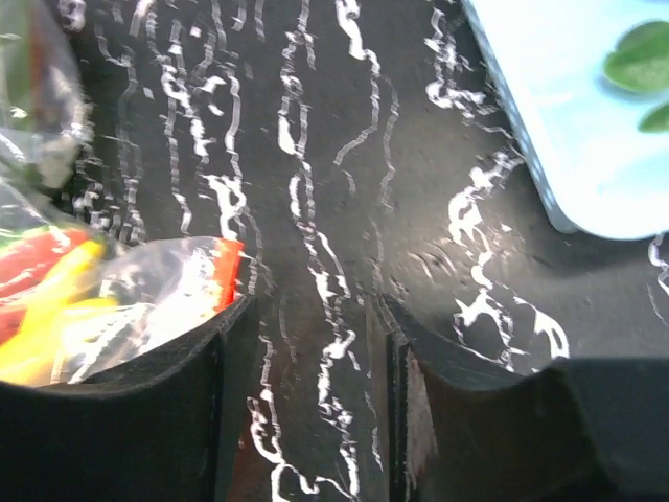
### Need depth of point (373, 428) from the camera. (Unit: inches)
9.2 inches

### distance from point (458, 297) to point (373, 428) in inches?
3.5 inches

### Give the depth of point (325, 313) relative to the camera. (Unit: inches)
9.8 inches

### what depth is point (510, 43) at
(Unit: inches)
8.7 inches

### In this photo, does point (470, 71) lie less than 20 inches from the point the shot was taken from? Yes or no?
Yes

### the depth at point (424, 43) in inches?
9.5 inches

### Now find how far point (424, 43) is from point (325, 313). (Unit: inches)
6.7 inches

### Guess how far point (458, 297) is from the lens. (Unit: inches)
8.8 inches

